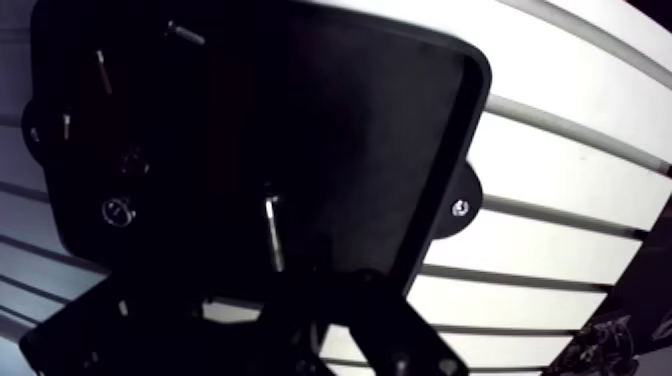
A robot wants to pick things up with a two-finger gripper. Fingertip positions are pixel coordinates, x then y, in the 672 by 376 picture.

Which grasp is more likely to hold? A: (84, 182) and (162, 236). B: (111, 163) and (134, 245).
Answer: B

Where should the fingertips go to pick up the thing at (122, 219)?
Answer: [[107, 176], [134, 235]]

